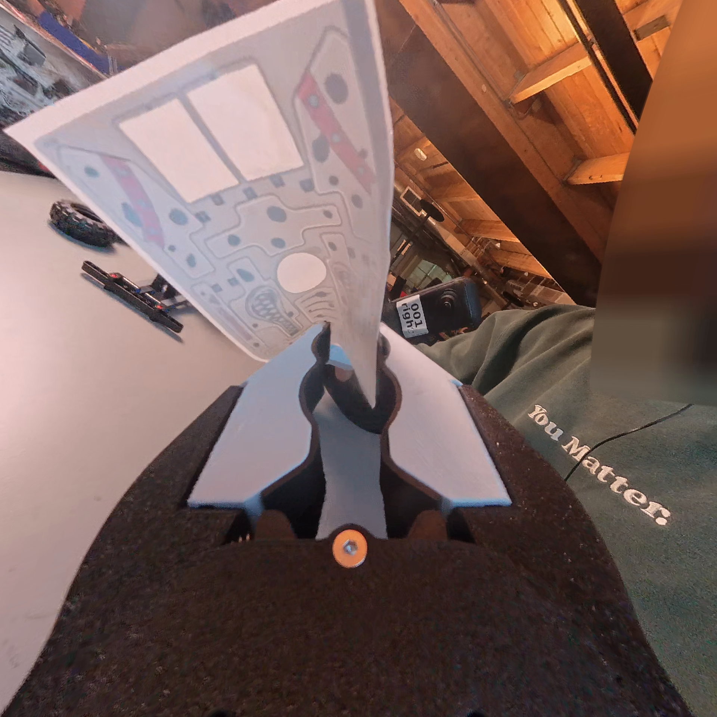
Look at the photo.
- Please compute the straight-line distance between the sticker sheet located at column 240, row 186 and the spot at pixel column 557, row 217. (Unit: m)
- 5.097 meters.
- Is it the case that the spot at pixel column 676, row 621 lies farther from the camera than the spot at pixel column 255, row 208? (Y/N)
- Y.
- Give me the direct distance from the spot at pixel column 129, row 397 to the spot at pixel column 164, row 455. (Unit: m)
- 0.177 meters.
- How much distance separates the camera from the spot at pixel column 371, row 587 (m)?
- 0.048 meters.
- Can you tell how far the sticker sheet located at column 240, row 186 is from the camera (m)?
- 0.096 meters.
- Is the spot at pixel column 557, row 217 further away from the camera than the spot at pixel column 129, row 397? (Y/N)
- Y.
